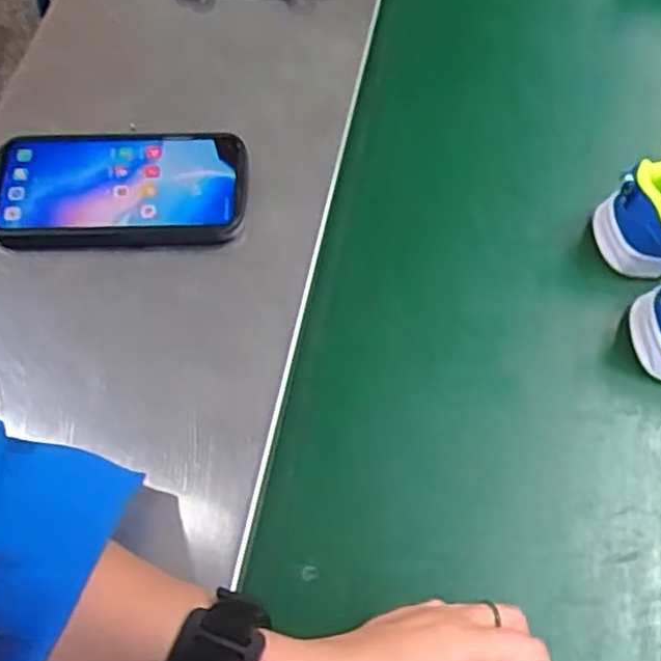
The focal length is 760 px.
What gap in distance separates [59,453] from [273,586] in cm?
13.3

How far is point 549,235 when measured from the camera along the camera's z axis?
0.513m

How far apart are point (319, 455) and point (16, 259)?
0.755ft

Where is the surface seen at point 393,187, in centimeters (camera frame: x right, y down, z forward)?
(4.3, -9.9, 52.6)

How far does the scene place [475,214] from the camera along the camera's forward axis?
0.509 metres

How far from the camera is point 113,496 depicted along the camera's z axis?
373 millimetres

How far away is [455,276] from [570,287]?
7.7 centimetres

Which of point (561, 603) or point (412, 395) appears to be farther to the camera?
point (412, 395)

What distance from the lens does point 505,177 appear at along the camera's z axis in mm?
531

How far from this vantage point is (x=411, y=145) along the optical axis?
1.773 feet

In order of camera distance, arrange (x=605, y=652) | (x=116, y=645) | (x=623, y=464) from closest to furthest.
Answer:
(x=116, y=645)
(x=605, y=652)
(x=623, y=464)

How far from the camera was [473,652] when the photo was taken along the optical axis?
0.334 m

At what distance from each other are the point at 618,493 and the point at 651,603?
5.9 centimetres

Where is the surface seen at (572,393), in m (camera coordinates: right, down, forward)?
(0.143, 0.037, 0.455)

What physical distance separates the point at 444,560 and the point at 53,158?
345 mm

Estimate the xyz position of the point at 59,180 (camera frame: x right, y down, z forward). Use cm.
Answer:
(-17.3, -9.6, 48.7)

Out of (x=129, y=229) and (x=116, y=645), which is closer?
(x=116, y=645)

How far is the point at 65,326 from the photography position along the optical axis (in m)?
0.458

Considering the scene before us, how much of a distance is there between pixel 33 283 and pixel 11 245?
2.7 cm

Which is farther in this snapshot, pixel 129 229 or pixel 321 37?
pixel 321 37

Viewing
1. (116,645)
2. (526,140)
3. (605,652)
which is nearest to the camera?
(116,645)

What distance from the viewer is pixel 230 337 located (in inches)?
17.91

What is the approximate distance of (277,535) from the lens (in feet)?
1.393
